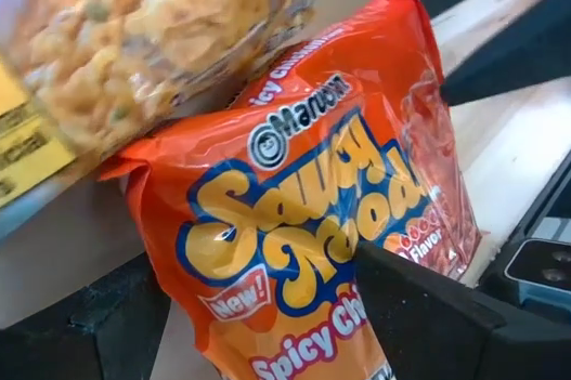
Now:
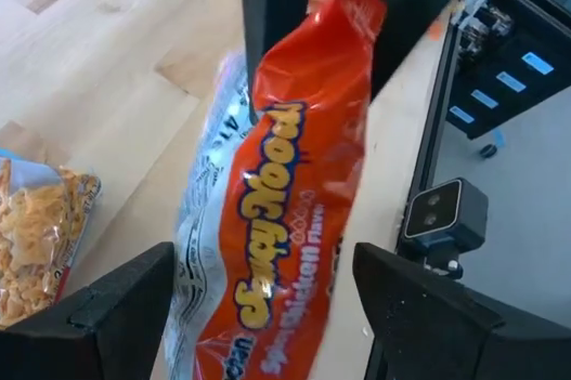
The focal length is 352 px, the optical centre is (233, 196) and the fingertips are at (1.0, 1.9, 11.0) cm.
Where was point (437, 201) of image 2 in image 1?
[567, 260]
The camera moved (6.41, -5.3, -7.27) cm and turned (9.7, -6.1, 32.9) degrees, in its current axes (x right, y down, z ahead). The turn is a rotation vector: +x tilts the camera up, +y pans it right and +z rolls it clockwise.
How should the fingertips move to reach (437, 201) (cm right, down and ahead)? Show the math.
In image 1: (567, 260)
Lens distortion: small
Corrected for the turn = (567, 260) rotated by (-9.7, 6.1, -32.9) degrees = (640, 102)
Parallax in x = 640 − 437 = 203 px
Pixels from centre = 640 − 233 = 407 px
Depth = (focal length × move right − pixels from centre × move ahead) / parallax = (352 × 6.41 − 407 × (-7.27)) / 203 = (2256.32 − (-2958.89)) / 203 = 5215.21 / 203 = 25.7 cm
Right of the camera = (x − centre x) × depth / focal length = (437 − 233) × 25.7 / 352 = 14.9 cm
Down from the camera = (y − centre y) × depth / focal length = (201 − 196) × 25.7 / 352 = 0.4 cm
From the fingertips = (right, down, depth) − fingertips = (14.9, 0.4, 25.7) − (1.0, 1.9, 11.0) = (13.9, -1.5, 14.7) cm
If I closed now, would that point be between the fingertips? no
